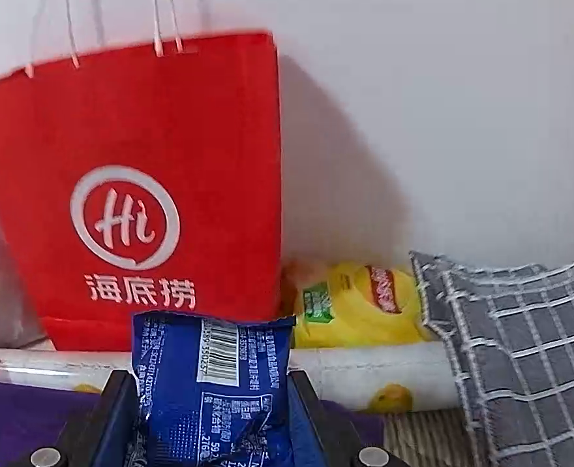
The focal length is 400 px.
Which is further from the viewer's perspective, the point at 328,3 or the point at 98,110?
the point at 328,3

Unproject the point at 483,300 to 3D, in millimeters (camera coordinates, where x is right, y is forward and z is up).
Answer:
(172, 316, -52)

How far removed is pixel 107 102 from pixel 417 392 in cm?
31.0

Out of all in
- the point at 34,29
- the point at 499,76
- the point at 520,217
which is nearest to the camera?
the point at 34,29

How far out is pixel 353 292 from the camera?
0.377 metres

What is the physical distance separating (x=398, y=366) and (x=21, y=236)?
325 millimetres

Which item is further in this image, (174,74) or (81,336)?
(81,336)

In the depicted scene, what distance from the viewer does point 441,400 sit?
0.300 metres

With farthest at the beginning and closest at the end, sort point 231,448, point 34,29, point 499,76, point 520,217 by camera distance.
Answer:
point 520,217, point 499,76, point 34,29, point 231,448

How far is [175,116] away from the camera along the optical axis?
230 millimetres

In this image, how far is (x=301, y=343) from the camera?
0.338 m

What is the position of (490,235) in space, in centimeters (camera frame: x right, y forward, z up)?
(23.8, 42.4, 0.4)

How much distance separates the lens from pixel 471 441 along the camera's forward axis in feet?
0.851

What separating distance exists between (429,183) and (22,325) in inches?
17.33

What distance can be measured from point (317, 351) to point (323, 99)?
21.4cm

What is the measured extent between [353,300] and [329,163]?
0.129 meters

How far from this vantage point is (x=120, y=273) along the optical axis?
0.295 metres

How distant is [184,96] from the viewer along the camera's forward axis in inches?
8.79

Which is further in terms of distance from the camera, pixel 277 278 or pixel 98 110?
pixel 277 278

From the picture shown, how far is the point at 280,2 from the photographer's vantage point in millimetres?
293

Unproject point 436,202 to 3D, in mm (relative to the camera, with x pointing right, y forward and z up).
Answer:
(157, 401, 35)

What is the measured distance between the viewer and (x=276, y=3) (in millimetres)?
293

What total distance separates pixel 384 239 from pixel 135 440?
1.194 ft
